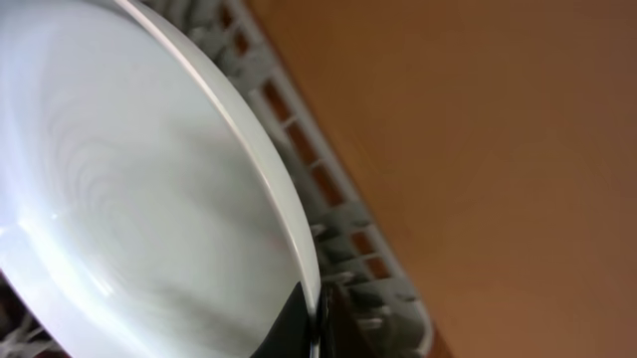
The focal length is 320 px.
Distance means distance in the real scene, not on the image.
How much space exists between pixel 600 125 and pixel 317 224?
29.4 centimetres

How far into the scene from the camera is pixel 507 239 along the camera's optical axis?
389 millimetres

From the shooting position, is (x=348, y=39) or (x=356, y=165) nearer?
(x=348, y=39)

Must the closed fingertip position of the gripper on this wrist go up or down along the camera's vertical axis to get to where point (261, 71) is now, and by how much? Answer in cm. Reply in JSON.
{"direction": "up", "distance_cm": 14.8}

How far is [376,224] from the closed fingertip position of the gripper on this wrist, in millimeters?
261

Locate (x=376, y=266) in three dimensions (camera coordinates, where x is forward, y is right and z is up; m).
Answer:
(0.351, 0.067, -0.096)

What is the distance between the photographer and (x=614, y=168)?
0.307 metres

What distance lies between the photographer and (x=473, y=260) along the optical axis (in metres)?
0.422

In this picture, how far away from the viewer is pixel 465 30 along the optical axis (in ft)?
1.102

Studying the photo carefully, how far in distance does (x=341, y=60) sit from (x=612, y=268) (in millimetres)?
385

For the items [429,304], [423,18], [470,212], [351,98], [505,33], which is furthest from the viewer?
[429,304]

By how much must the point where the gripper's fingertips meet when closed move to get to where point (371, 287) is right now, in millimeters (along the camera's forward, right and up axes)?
(265, 63, -88)

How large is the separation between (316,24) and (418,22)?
137 mm

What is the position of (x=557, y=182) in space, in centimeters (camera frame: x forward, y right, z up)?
(33.7, 25.6, -0.5)

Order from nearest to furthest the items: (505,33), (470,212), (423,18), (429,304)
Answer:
(505,33)
(423,18)
(470,212)
(429,304)

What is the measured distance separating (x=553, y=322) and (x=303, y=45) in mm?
482

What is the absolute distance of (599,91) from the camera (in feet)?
0.965

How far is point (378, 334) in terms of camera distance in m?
0.359

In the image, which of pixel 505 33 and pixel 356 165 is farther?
pixel 356 165

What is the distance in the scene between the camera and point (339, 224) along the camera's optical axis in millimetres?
355

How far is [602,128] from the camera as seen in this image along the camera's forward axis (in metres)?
0.302

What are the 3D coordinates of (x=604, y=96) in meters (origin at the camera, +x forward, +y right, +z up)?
(0.294, 0.266, 0.075)

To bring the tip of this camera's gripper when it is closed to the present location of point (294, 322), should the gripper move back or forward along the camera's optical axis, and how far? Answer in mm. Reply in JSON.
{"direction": "back", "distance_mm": 28}

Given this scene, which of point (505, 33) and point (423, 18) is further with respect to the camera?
point (423, 18)

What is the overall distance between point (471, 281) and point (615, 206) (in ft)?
0.607

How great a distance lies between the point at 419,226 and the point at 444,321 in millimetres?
164

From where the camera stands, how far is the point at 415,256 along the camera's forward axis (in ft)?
1.534
